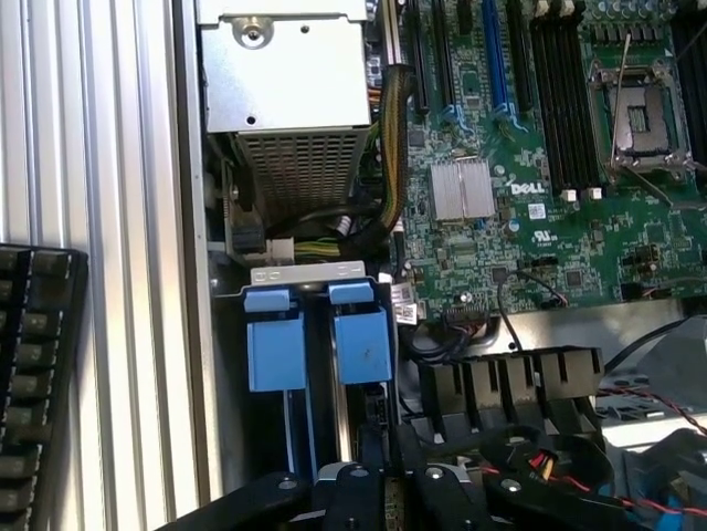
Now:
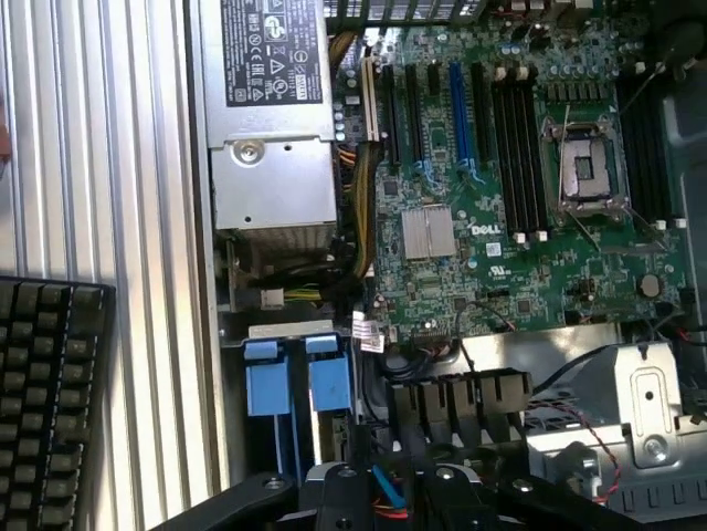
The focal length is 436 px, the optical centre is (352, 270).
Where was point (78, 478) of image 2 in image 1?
[35, 487]
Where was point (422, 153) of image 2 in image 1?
[453, 98]
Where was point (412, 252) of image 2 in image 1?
[444, 212]
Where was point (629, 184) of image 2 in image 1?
[690, 138]
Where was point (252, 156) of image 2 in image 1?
[257, 40]
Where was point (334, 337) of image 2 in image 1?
[367, 284]
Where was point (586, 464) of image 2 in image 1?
[705, 458]
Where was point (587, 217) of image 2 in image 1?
[646, 173]
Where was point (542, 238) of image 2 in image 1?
[597, 196]
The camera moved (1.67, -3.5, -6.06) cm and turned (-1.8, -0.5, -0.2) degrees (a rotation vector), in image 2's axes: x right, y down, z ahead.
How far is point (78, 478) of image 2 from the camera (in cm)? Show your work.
Match in image 1: (35, 487)
Lens distortion: small
Without the rotation = (35, 487) rotated by (1.8, 0.5, 0.2) degrees = (45, 468)
Shift in x = 45 - 78 = -33 px
Pixels from centre = 45 - 352 = -307 px
Depth = (focal length × move right - pixels from centre × move ahead) / shift = (436 × 1.67 - (-307) × (-6.06)) / (-33) = (728.12 - 1860.42) / (-33) = -1132.3 / (-33) = 34.3 cm
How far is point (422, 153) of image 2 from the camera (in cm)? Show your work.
Match in image 1: (453, 98)
Lens distortion: small
Without the rotation = (453, 98) rotated by (1.8, 0.5, 0.2) degrees = (459, 82)
Shift in y = 82 - 153 = -71 px
Pixels from centre = 82 - 270 = -188 px
Depth = (focal length × move down - pixels from centre × move ahead) / shift = (436 × (-3.5) - (-188) × (-6.06)) / (-71) = (-1526 - 1139.28) / (-71) = -2665.28 / (-71) = 37.5 cm
